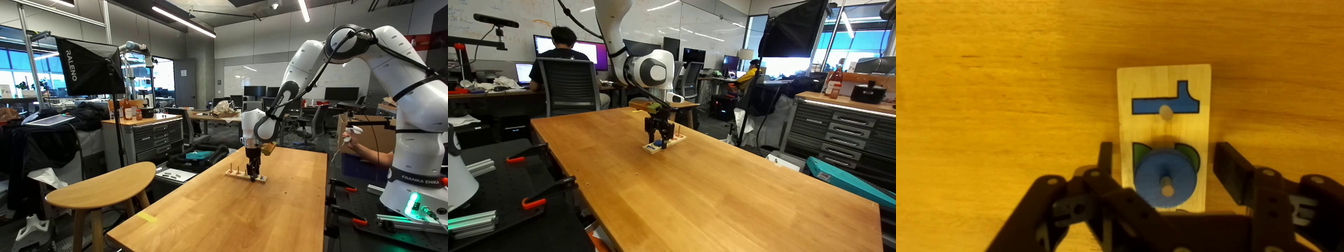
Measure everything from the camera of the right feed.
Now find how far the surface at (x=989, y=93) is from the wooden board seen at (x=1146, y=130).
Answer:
10.6 cm
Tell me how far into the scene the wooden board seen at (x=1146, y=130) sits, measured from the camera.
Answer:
16.7 cm
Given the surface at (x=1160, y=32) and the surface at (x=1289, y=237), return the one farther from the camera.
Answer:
the surface at (x=1160, y=32)
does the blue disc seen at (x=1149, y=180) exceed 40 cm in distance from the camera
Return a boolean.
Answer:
false
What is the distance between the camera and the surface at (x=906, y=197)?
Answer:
19.7 cm
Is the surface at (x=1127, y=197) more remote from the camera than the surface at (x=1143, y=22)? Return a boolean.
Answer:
false
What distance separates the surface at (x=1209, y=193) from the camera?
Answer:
17.7 cm
